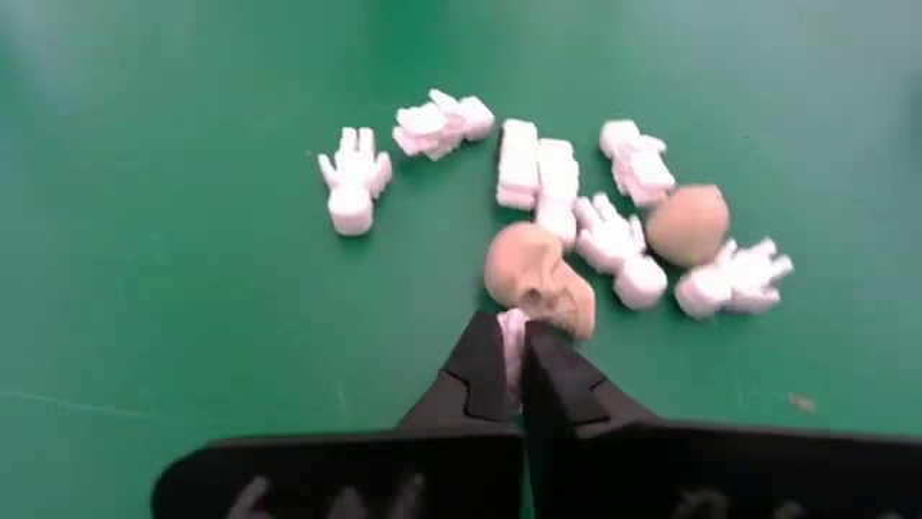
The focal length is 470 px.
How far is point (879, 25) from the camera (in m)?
0.230
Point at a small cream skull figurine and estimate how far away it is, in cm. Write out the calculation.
Pixel: (533, 281)
Opposite edges: (488, 250), (593, 300)
Size in pixels = sqrt((593 - 488)^2 + (300 - 250)^2) = 116 px
Physical size ≈ 2.9 cm
Distance from the camera = focal length * physical size / size in pixels = 470 * 2.9 / 116 = 11.8 cm
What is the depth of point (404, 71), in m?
0.174
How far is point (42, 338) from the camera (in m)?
0.107
